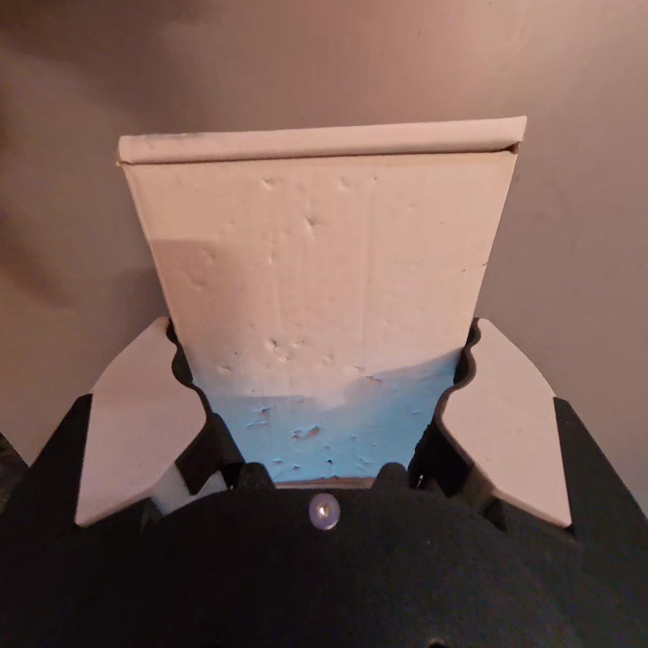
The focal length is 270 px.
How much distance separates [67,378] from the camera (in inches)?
6.85

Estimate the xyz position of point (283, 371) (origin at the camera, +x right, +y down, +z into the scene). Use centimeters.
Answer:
(-1.6, 1.9, 10.7)

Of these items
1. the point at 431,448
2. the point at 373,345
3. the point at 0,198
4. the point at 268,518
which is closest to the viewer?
the point at 268,518

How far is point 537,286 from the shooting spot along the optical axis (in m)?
0.14

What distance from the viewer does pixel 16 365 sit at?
16.9 centimetres

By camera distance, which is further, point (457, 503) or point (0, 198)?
point (0, 198)

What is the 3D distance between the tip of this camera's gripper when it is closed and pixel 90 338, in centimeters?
13.9

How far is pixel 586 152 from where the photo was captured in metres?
0.12

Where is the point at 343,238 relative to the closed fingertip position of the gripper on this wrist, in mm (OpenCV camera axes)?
(6, -17, -63)

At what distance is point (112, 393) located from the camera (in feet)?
0.26

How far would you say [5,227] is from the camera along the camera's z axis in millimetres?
130

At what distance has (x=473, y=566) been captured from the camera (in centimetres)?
4.3

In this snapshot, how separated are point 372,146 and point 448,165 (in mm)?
21

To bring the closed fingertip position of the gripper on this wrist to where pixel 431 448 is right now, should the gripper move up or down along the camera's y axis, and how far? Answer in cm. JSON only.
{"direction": "down", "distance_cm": 4.2}

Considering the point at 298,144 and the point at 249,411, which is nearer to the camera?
the point at 298,144

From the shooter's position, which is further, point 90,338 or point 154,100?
point 90,338

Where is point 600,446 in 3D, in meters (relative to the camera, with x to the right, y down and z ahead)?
(0.211, 0.093, 0.207)

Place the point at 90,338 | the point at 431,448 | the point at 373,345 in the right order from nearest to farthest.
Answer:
the point at 431,448 → the point at 373,345 → the point at 90,338

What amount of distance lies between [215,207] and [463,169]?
6.8cm

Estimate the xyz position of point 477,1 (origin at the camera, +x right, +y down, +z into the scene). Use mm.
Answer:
(53, -112, 94)

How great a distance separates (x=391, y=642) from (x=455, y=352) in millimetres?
84

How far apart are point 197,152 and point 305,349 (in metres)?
0.07

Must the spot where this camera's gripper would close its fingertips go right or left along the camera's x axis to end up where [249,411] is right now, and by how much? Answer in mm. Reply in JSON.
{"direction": "left", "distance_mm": 32}

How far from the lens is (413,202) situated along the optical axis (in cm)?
7.6

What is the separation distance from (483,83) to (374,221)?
0.08 meters

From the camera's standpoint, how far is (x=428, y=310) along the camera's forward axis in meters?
0.09

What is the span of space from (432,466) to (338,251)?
0.218 feet
